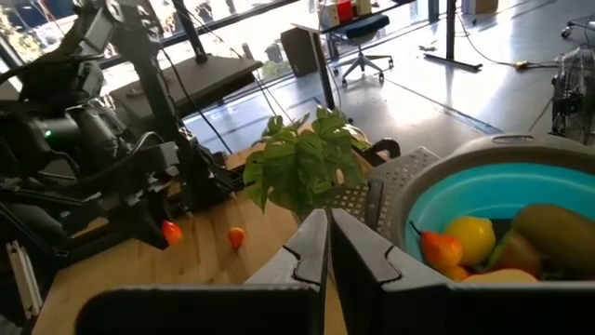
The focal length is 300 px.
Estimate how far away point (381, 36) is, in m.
3.723
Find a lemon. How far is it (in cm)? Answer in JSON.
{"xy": [469, 229], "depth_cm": 26.9}
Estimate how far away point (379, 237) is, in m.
0.080
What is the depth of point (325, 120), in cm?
43.5
